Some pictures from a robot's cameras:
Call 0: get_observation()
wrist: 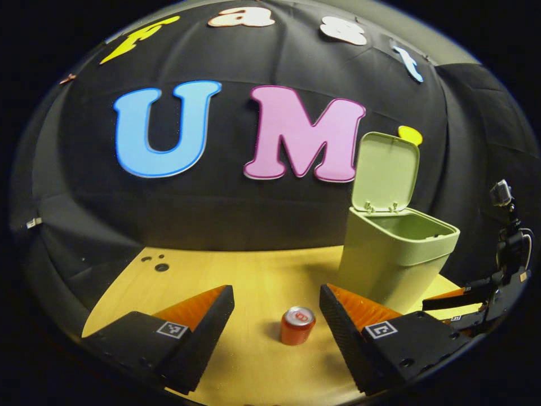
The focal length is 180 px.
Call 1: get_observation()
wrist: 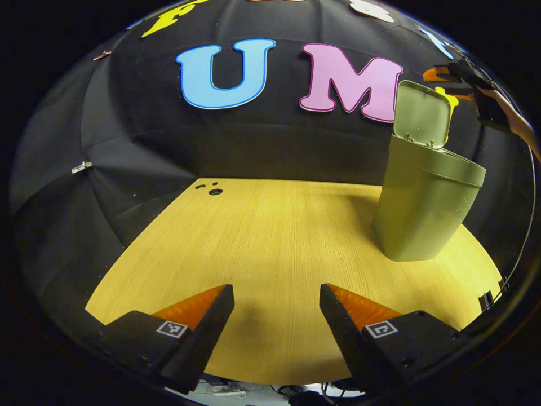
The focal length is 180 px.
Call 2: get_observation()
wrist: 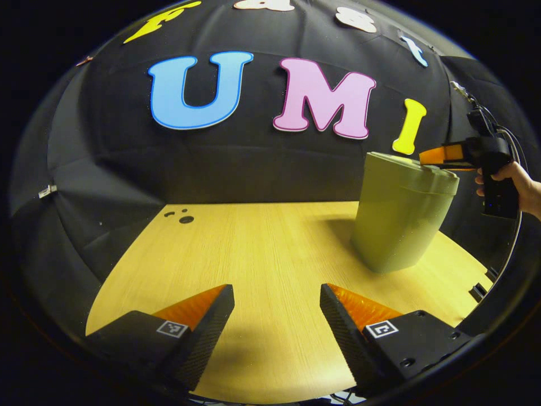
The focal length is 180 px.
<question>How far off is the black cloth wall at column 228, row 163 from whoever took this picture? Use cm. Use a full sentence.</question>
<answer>The range from the camera to the black cloth wall at column 228, row 163 is 57.7 cm.</answer>
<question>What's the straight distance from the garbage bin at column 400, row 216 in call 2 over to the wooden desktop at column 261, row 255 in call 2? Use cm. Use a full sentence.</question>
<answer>The distance of the garbage bin at column 400, row 216 in call 2 from the wooden desktop at column 261, row 255 in call 2 is about 34.0 cm.</answer>
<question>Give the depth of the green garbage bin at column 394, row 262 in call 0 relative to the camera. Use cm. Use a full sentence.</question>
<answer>Looking through the camera, the green garbage bin at column 394, row 262 in call 0 is about 20.3 cm away.</answer>
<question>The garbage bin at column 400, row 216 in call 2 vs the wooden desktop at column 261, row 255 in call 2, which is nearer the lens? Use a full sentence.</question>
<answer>Of the garbage bin at column 400, row 216 in call 2 and the wooden desktop at column 261, row 255 in call 2, the one in front from the camera's view is the garbage bin.</answer>
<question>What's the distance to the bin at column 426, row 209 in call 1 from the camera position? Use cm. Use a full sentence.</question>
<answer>The bin at column 426, row 209 in call 1 is at a depth of 24.4 cm.</answer>
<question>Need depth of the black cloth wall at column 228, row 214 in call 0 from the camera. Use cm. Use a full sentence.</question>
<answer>The black cloth wall at column 228, row 214 in call 0 sits 54.1 cm from the camera.</answer>
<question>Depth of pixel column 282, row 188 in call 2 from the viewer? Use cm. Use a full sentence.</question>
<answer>Measured from the camera, pixel column 282, row 188 in call 2 is 66.3 cm away.</answer>
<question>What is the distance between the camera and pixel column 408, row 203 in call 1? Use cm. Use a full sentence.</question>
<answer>The distance between the camera and pixel column 408, row 203 in call 1 comes out to 27.8 cm.</answer>
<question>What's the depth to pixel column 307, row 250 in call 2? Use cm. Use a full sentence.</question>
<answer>From where the picture was taken, pixel column 307, row 250 in call 2 is about 46.5 cm away.</answer>
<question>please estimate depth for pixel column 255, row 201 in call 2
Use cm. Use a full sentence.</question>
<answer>Along the camera's viewing axis, pixel column 255, row 201 in call 2 is 68.2 cm out.</answer>
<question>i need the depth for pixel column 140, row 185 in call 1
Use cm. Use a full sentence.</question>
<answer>As far as I can tell, pixel column 140, row 185 in call 1 is 62.8 cm from the camera.</answer>
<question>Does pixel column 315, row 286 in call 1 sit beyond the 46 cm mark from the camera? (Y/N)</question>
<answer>N</answer>
